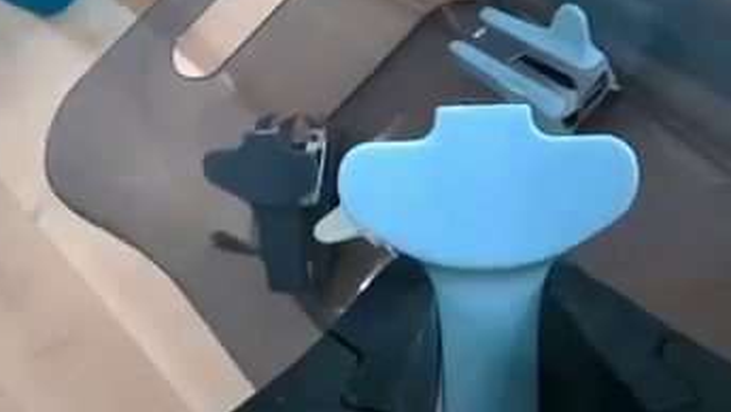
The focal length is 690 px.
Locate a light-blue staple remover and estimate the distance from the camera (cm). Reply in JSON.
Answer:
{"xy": [487, 183], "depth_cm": 8.8}

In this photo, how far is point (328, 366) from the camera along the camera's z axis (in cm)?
6.9

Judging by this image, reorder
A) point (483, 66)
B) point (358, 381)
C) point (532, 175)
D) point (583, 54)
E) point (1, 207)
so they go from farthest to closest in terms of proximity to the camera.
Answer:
point (1, 207)
point (483, 66)
point (583, 54)
point (532, 175)
point (358, 381)

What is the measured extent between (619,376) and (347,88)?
0.649ft

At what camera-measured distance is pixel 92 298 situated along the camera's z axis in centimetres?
26.7

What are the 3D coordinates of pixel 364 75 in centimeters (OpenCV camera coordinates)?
(0.0, -4.8, 25.0)

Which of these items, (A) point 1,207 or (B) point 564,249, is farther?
(A) point 1,207

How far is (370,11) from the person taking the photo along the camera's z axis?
258mm

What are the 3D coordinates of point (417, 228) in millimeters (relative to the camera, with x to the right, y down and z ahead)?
(7, 3, 89)

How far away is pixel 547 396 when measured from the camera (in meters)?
0.088

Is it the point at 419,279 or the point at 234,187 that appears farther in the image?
the point at 234,187

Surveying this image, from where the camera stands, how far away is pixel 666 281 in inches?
7.63

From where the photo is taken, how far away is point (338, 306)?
0.227 meters

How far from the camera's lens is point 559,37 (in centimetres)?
19.4

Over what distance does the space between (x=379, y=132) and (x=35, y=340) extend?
15.1 centimetres

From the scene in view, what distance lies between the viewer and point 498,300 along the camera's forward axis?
0.296 feet

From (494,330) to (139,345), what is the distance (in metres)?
0.192

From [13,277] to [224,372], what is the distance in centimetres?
10.5
